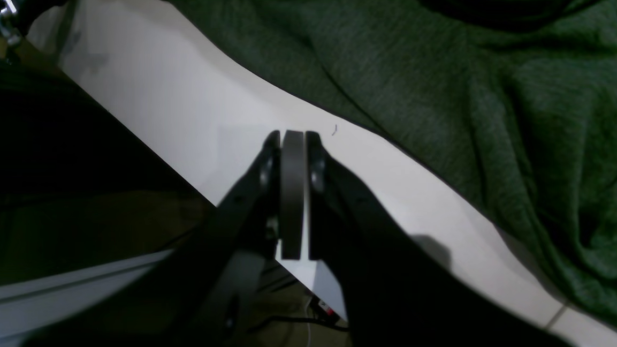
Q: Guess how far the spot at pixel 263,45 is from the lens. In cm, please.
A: Roughly 21.5 centimeters
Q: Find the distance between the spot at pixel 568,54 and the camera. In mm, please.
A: Roughly 139 millimeters
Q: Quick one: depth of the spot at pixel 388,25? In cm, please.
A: Roughly 17.4 centimeters
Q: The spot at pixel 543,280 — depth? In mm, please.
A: Roughly 143 millimeters
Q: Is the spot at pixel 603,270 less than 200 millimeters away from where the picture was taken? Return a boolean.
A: True
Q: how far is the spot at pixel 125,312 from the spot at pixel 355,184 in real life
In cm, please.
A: Roughly 6.2 centimeters
